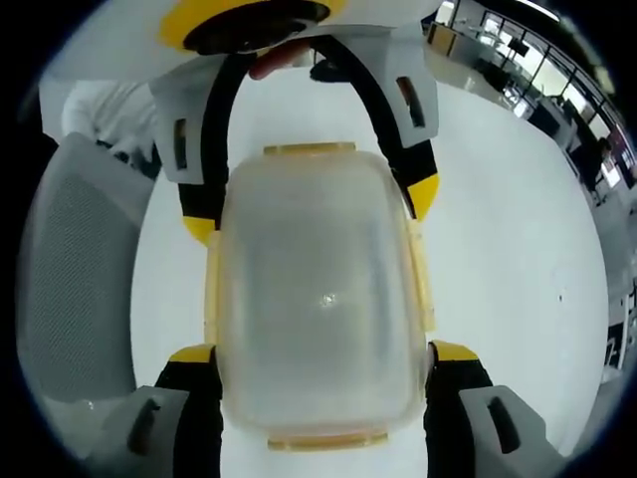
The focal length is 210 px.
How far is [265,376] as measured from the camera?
106 mm

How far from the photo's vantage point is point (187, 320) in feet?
0.521

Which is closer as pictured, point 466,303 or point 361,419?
point 361,419

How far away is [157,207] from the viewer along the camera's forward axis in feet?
0.649

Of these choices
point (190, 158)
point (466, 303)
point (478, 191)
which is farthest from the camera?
point (478, 191)

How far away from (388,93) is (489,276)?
0.215m

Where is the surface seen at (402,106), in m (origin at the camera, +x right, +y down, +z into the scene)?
(0.032, -0.056, 0.067)

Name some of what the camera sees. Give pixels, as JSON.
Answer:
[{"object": "clear plastic food container", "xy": [320, 299]}]

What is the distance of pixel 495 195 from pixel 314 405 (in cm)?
31.6

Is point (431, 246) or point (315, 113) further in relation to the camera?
point (315, 113)

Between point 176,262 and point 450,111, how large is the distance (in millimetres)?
477

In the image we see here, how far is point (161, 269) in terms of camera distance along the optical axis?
6.83 inches

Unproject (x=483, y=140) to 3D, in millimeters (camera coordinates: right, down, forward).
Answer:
(282, -183, 254)

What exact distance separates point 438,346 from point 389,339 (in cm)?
3.6

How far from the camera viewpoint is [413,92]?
63 mm

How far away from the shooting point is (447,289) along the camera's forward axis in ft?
0.563

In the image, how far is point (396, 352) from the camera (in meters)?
0.121

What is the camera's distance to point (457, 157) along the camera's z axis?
0.756ft
